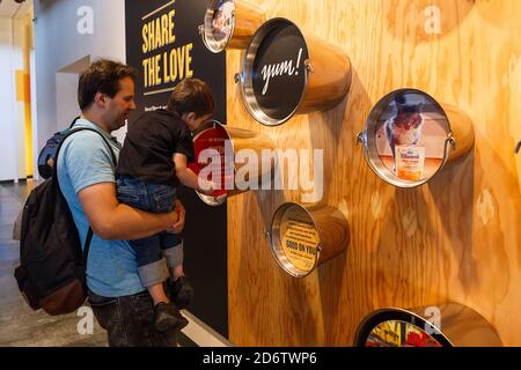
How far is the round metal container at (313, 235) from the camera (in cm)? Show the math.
Edges: (268, 237), (349, 237)
True span ≈ 31.6 cm
Span in the image = 349 − 268 = 81 px
Focal length ≈ 460 px
Depth = focal length × true span ÷ span in the image = 460 × 31.6 ÷ 81 = 179.5 cm
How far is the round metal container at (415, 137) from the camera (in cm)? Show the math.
Edges: (376, 174), (463, 111)
True span ≈ 32.0 cm
Span in the image = √((463 − 376)² + (174 − 111)²) = 107 px
Depth = focal length × true span ÷ span in the image = 460 × 32.0 ÷ 107 = 137.6 cm
